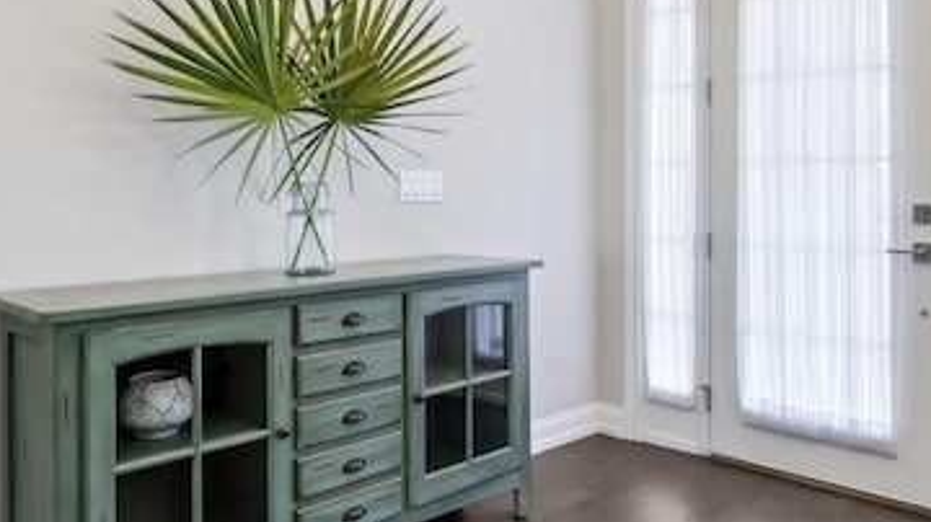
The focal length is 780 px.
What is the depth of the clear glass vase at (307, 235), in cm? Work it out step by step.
Opposite edges: (309, 183), (310, 276)
Actual size ≈ 29.3 cm
Size in the image = √((310 - 309)² + (276 - 183)²) = 93 px
Depth = focal length · actual size / size in the image = 780 · 29.3 / 93 = 245.7 cm
